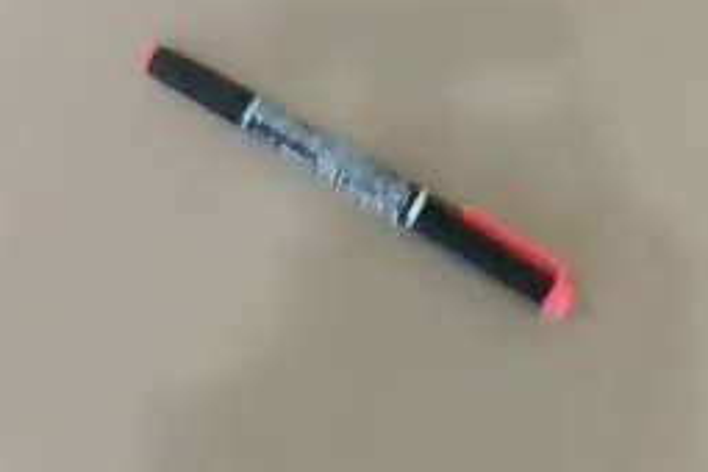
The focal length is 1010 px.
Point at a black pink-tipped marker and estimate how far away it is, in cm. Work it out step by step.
Pixel: (520, 265)
Endpoints: (157, 49), (573, 300)
Apparent size = √((573 − 157)² + (300 − 49)²) = 486 px
True size ≈ 13.5 cm
Depth = focal length × true size / apparent size = 1010 × 13.5 / 486 = 28.1 cm
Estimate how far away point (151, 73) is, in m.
0.265
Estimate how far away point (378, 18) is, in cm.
26.6
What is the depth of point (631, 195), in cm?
27.3
